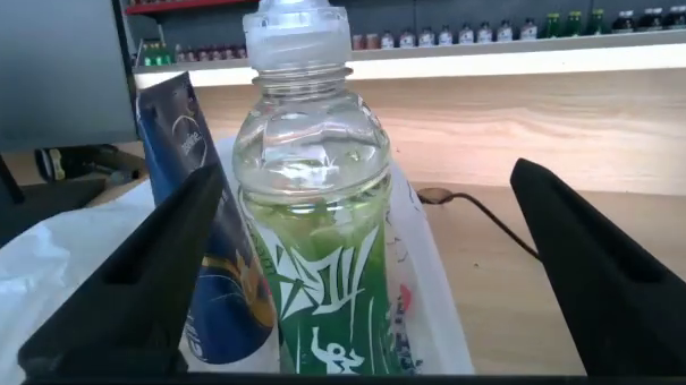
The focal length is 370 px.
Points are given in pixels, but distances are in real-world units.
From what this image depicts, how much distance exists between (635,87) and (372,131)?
1.352 feet

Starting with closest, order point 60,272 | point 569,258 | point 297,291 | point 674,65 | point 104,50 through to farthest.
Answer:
point 569,258, point 297,291, point 60,272, point 674,65, point 104,50

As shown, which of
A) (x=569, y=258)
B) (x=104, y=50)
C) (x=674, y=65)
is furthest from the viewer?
(x=104, y=50)

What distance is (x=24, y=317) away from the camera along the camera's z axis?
14.3cm

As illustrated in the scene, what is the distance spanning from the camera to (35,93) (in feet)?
1.438

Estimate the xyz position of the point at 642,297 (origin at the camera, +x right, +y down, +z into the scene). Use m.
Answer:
(0.059, 0.021, 0.072)

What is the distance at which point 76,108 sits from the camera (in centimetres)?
43.8

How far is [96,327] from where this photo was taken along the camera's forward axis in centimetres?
6.4

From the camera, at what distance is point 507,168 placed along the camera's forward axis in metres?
0.455

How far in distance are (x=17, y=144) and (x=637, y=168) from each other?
739mm

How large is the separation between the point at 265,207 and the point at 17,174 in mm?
737

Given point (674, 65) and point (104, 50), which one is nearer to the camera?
point (674, 65)

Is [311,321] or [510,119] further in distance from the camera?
[510,119]

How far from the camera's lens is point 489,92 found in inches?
16.65

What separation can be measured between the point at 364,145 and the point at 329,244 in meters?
0.033

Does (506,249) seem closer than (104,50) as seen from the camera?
Yes

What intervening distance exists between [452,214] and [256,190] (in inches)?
13.45

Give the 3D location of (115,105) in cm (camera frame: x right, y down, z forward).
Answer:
(-26.9, -10.3, 43.4)

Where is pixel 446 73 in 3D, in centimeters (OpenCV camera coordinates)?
(10.3, -11.9, 36.5)

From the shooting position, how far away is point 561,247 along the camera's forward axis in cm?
9.6

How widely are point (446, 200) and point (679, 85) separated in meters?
0.257

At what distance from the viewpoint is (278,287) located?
13.0 centimetres

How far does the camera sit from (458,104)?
0.439m
